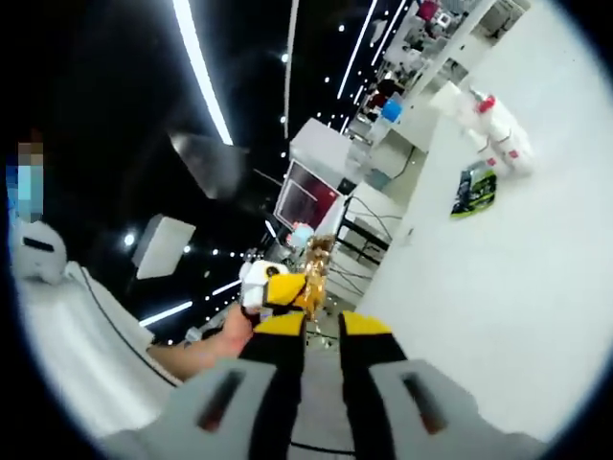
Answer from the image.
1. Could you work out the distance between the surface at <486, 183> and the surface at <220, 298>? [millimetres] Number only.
6826
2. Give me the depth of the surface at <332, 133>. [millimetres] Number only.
4616
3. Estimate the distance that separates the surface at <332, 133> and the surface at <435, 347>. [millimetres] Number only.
5027
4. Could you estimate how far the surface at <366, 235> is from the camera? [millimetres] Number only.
892
